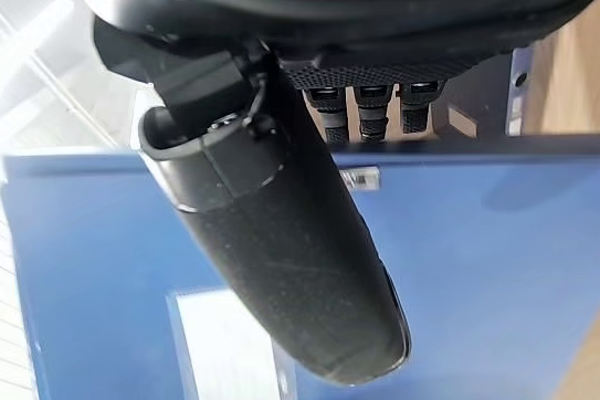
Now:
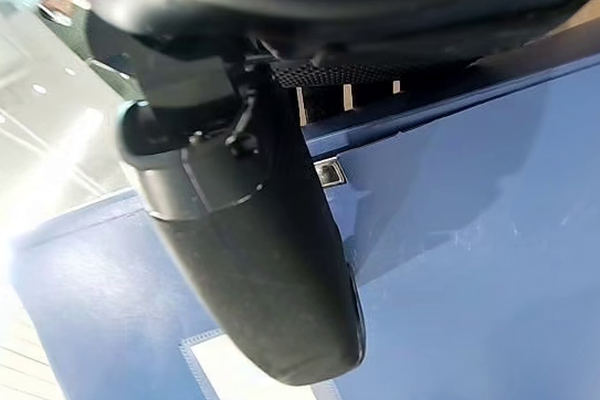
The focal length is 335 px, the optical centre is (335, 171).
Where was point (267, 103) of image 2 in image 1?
on the gripper
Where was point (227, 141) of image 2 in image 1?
moved
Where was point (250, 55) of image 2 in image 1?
on the gripper
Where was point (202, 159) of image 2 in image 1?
moved
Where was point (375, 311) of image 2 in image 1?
hidden
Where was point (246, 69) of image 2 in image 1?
on the gripper
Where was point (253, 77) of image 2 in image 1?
on the gripper
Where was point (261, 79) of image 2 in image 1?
on the gripper
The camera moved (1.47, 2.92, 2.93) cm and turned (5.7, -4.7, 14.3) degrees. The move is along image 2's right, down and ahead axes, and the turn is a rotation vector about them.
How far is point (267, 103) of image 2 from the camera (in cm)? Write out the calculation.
In image 1: it moves with the camera, so can't triangulate
Estimated depth ≈ 6.5 cm
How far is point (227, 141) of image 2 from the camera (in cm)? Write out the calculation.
In image 1: it moved, so can't triangulate
Estimated depth ≈ 6.3 cm
